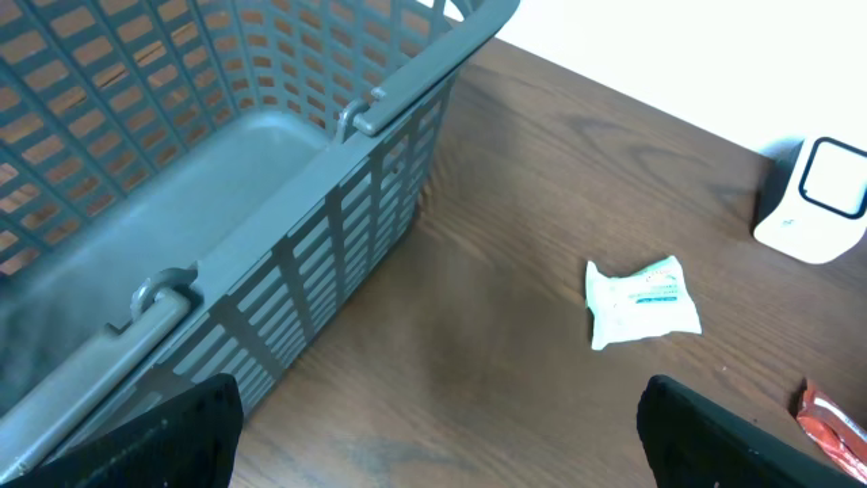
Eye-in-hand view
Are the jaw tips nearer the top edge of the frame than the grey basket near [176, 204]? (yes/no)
No.
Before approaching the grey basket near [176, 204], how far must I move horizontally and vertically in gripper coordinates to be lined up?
The gripper should go 26.2 centimetres left and 8.4 centimetres down.
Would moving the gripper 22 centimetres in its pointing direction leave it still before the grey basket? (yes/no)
yes
